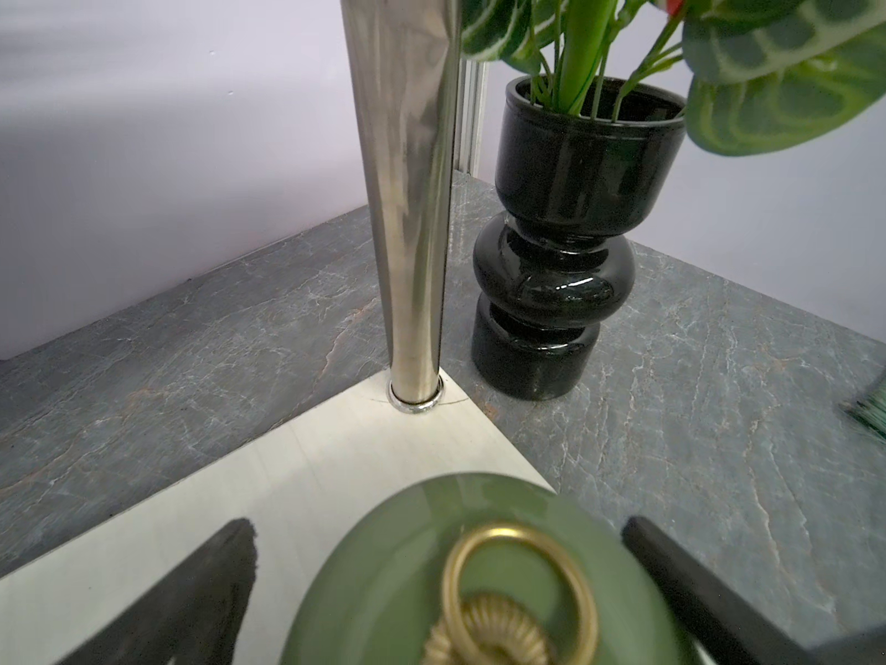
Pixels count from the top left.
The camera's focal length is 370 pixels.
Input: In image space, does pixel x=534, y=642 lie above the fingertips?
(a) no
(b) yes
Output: (a) no
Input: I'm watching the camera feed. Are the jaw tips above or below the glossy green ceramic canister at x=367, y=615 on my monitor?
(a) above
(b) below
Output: (a) above
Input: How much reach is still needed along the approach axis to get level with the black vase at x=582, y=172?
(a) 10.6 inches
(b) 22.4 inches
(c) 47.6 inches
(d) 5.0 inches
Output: (d) 5.0 inches
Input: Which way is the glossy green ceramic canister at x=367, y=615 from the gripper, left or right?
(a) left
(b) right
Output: (a) left
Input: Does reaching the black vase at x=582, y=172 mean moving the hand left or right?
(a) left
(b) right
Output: (b) right
